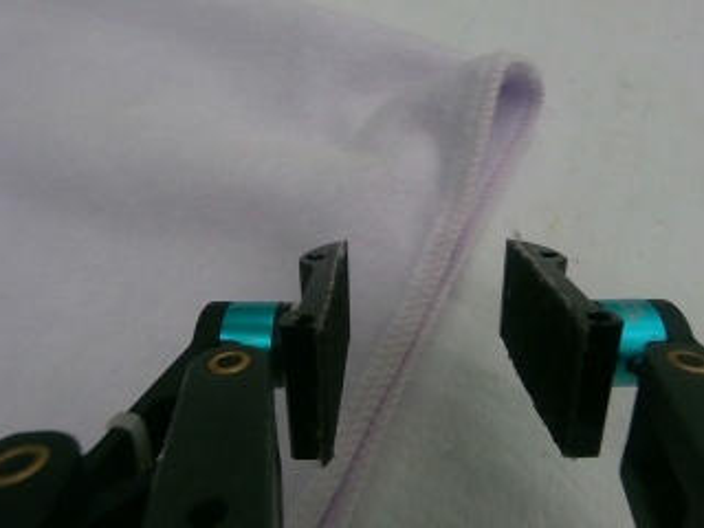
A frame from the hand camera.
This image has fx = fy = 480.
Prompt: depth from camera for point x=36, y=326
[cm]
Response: 14.4 cm

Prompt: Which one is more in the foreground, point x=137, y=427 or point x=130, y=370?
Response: point x=137, y=427

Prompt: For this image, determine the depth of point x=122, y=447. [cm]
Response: 6.4 cm

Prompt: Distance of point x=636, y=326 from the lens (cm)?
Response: 7.2 cm

